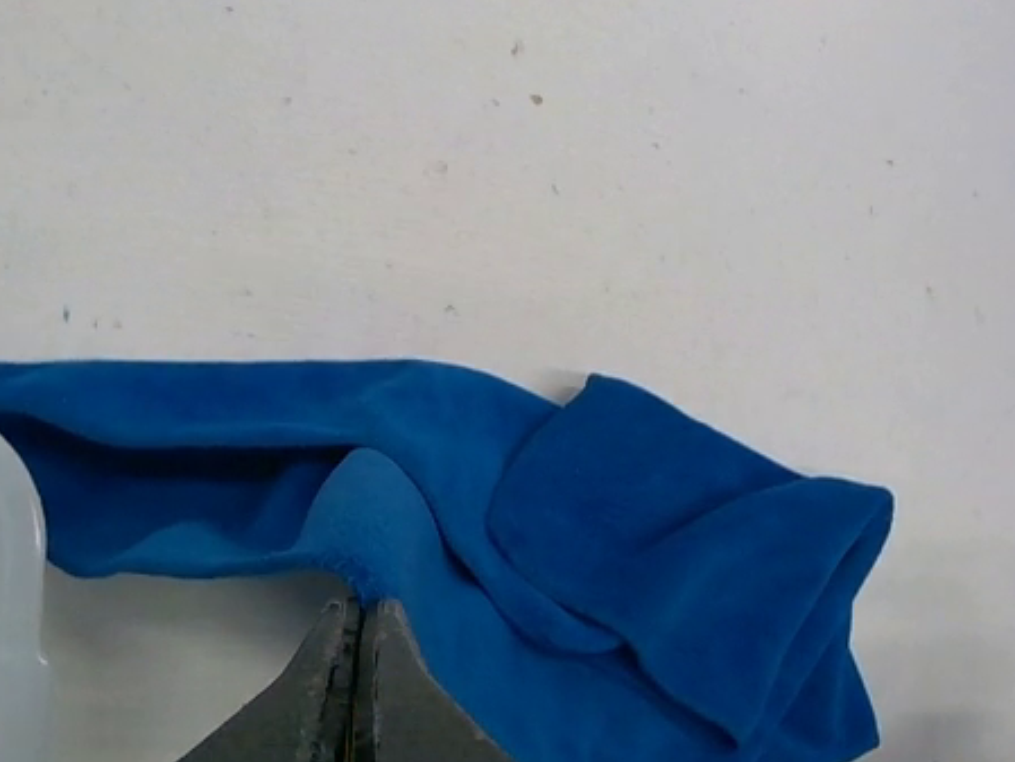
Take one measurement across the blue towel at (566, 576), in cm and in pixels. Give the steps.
Physical size ~ 37.9 cm
Endpoints: (56, 364), (868, 702)
Size in pixels = sqrt((868 - 56)**2 + (702 - 364)**2) = 880 px
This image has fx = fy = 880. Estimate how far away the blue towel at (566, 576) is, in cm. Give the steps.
Distance = focal length * physical size / size in pixels = 880 * 37.9 / 880 = 37.9 cm
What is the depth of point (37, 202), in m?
0.328
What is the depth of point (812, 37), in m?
0.522
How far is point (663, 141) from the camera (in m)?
0.458
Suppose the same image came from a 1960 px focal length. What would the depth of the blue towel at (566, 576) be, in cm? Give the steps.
Distance = focal length * physical size / size in pixels = 1960 * 37.9 / 880 = 84.4 cm
